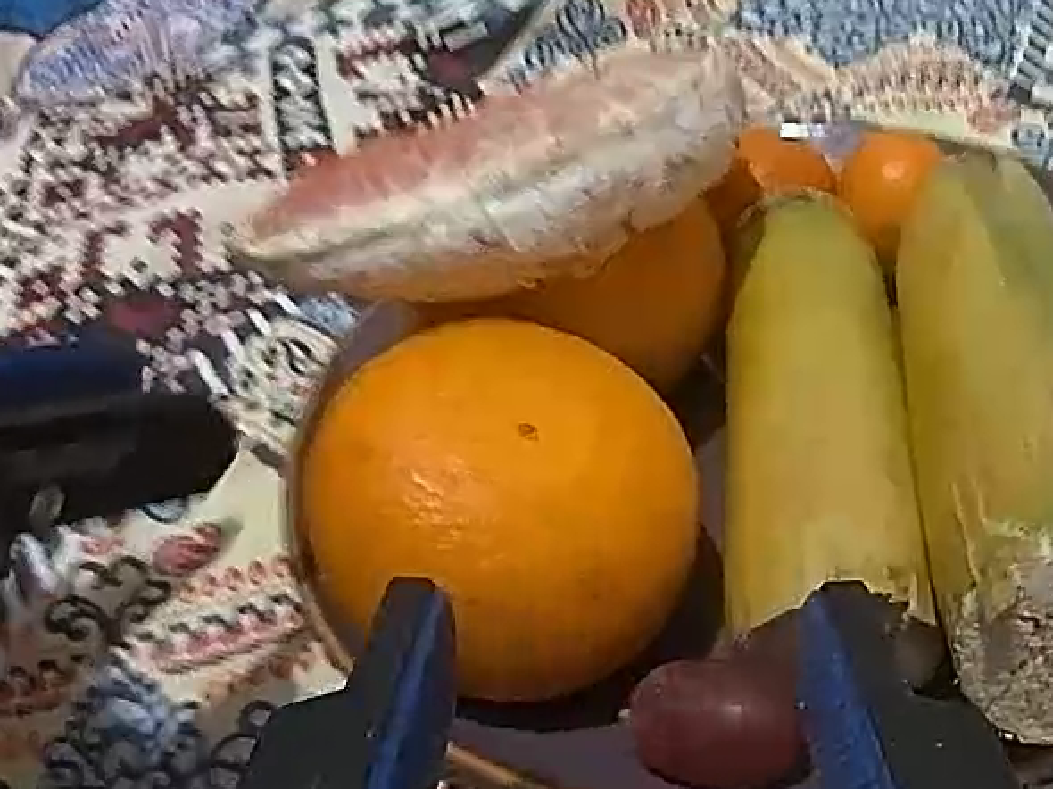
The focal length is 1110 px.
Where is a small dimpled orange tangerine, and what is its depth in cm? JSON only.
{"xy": [495, 459], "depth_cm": 15.8}
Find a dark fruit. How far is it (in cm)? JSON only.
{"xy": [714, 725], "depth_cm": 15.3}
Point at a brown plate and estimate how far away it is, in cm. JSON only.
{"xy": [564, 748], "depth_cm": 16.4}
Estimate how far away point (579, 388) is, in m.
0.17
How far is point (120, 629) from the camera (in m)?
0.21
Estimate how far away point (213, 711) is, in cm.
19.2
